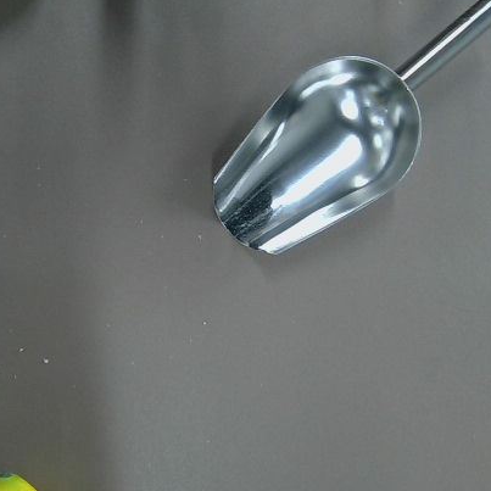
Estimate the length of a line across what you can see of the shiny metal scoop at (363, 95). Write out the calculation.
Real span ≈ 8.5 cm
Edges: (329, 60), (416, 152)
Apparent span = √((416 − 329)² + (152 − 60)²) = 127 px
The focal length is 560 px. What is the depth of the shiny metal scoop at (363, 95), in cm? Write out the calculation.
Distance from the camera = focal length × real span ÷ apparent span = 560 × 8.5 ÷ 127 = 37.5 cm
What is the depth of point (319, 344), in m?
0.41
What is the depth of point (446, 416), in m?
0.42
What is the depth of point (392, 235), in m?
0.42
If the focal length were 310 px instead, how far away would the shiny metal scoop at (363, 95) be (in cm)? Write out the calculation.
Distance from the camera = focal length × real span ÷ apparent span = 310 × 8.5 ÷ 127 = 20.7 cm
